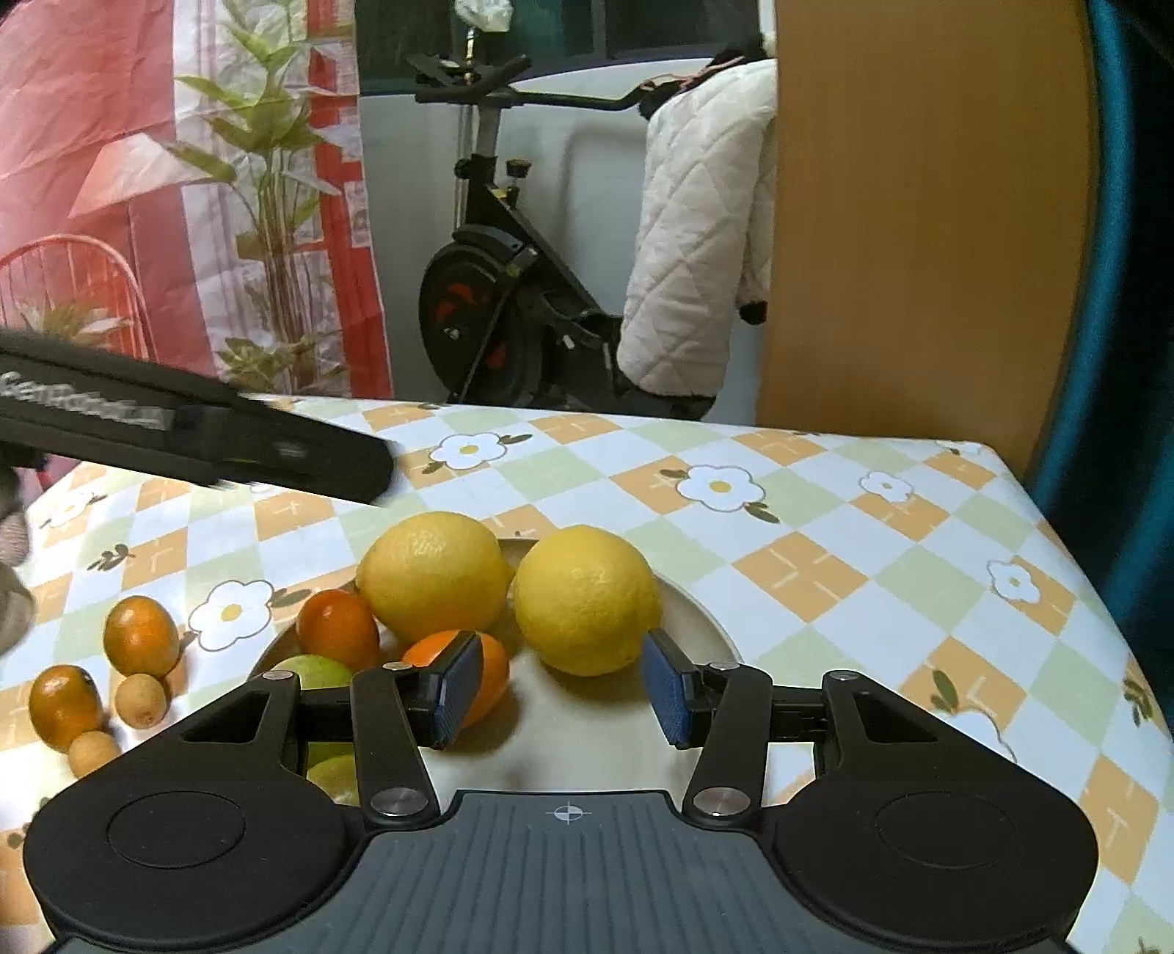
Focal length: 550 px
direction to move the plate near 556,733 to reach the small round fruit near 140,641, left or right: left
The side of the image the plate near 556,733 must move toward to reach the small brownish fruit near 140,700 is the left.
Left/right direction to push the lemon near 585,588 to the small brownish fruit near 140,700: left.
